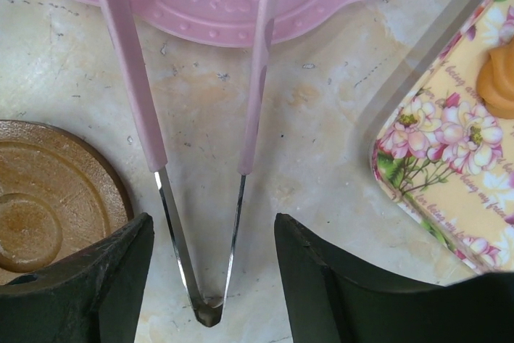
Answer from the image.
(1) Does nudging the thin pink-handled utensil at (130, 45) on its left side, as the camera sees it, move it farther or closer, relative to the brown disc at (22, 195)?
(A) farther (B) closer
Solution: A
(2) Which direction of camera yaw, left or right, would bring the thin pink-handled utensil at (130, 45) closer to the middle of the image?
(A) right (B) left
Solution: B
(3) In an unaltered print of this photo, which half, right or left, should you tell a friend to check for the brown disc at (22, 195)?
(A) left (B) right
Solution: A
